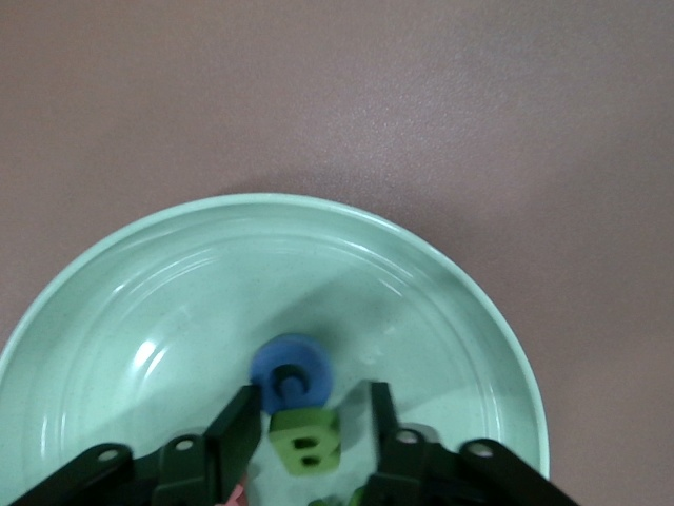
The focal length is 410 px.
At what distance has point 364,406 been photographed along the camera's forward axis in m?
0.162

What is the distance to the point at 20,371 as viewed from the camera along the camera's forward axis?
0.140 meters

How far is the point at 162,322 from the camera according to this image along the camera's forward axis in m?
0.157

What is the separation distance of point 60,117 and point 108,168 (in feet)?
0.085

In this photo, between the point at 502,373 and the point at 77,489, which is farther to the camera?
the point at 502,373

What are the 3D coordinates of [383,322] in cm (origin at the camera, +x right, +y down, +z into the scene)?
(1.7, 2.6, 15.7)

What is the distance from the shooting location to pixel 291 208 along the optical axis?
0.133 m

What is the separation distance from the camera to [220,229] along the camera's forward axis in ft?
0.471

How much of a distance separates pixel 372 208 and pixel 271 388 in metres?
0.077

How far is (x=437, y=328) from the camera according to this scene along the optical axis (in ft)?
0.510

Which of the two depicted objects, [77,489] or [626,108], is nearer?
[77,489]

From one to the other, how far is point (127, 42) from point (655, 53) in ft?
0.651

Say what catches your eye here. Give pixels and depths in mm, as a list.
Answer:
- round blue letter [291, 371]: 149 mm

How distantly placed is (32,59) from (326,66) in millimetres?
111

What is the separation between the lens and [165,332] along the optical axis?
15.8cm

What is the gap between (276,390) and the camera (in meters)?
0.149

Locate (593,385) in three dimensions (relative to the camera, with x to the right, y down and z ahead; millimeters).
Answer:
(105, 54, 166)
